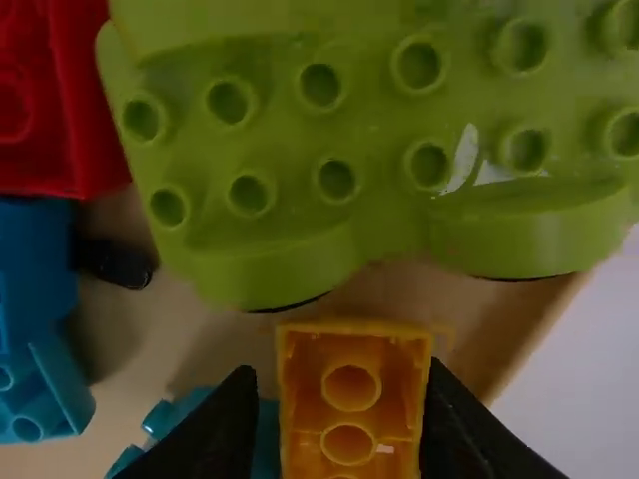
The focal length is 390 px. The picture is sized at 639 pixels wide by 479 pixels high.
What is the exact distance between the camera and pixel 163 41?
6.0 cm

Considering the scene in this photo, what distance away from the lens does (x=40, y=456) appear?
138 mm

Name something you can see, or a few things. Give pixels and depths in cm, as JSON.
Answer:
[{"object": "orange block", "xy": [350, 390], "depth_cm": 8.7}]

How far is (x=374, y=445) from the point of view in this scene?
85 millimetres

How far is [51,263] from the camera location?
91 millimetres

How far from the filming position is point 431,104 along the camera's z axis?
0.210ft

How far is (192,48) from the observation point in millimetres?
62

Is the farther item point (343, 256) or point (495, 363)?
point (495, 363)

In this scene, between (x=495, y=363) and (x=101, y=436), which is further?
(x=101, y=436)

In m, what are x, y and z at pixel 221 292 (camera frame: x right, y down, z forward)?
(-0.020, 0.009, 0.071)

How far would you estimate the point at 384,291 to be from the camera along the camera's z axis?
9.9 centimetres

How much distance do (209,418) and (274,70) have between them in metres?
0.059

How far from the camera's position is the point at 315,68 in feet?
0.211

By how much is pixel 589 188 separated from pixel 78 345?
13.7 cm

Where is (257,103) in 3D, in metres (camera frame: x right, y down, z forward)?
(-0.012, -0.023, 0.065)

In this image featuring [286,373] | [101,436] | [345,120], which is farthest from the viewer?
[101,436]

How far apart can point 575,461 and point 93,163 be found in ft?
0.495

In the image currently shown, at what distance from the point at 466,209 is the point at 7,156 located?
0.295 feet
